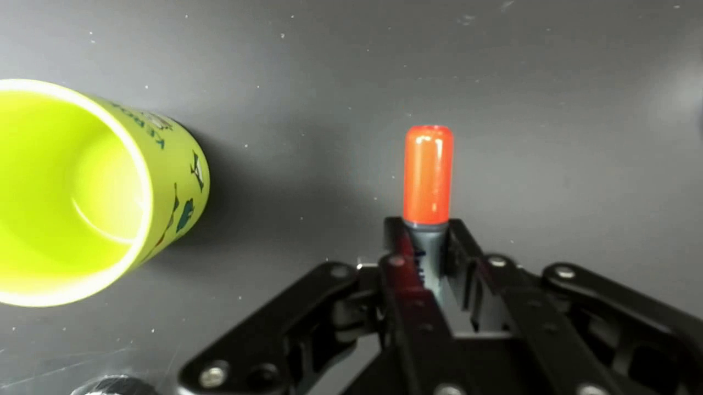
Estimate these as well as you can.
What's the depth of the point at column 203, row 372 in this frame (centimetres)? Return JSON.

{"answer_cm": 8.2}

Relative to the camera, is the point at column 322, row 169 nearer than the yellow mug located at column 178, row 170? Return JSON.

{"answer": false}

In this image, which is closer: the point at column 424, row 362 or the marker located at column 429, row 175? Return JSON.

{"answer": "point at column 424, row 362"}

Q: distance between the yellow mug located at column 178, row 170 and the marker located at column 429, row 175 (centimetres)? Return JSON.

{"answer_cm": 11.6}

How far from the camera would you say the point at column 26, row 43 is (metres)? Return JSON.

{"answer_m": 0.229}

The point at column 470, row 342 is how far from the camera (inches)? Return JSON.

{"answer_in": 3.7}

